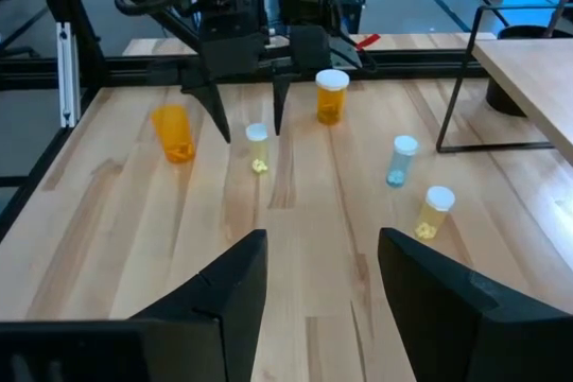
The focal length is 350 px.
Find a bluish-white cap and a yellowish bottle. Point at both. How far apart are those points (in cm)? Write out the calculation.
Bluish-white cap: at (404, 142), depth ≈ 38.7 cm
Yellowish bottle: at (332, 79), depth ≈ 47.5 cm
Gap across the image ≈ 12.3 cm
Depth gap = 47.5 − 38.7 = 8.8 cm
Straight-line distance = √(gap across the image² + depth gap²) = √(12.3² + 8.8²) = 15.1 cm
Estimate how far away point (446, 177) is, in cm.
43.4
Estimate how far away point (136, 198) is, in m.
0.408
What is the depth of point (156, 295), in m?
0.324
